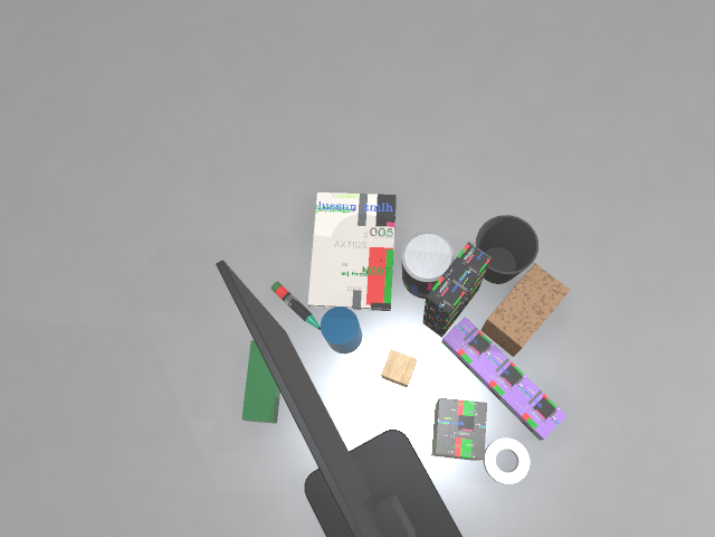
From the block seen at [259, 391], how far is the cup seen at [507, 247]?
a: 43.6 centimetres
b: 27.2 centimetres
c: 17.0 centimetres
a
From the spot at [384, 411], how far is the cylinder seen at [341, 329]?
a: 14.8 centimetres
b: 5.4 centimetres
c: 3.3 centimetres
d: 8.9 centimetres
a
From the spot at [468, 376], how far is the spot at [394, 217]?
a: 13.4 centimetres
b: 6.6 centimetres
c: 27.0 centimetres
c
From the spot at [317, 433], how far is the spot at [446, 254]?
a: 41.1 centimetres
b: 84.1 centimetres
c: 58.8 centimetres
a
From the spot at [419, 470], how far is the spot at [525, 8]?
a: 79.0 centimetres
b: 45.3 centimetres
a
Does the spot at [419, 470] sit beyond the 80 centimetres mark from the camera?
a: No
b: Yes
b
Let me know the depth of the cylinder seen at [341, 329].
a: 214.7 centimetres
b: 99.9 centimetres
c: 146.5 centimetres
b
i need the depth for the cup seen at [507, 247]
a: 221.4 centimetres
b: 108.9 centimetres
b
